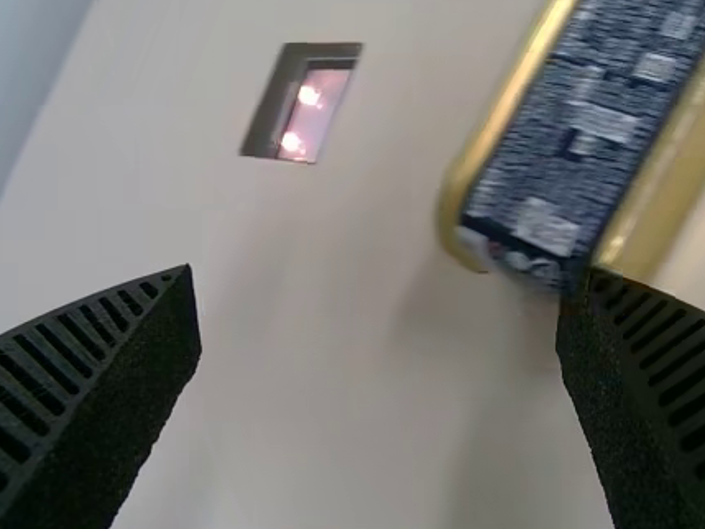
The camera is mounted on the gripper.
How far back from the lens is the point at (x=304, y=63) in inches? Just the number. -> 12.9
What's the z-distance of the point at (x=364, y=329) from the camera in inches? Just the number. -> 10.1
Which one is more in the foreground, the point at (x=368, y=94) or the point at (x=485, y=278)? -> point at (x=485, y=278)
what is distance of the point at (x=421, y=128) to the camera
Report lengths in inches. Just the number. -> 10.8
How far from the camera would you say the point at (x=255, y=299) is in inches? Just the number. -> 11.4
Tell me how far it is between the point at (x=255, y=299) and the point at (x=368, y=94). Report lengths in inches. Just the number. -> 4.2
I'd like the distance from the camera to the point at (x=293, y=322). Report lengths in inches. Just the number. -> 10.8
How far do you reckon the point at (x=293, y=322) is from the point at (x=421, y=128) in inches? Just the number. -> 3.9
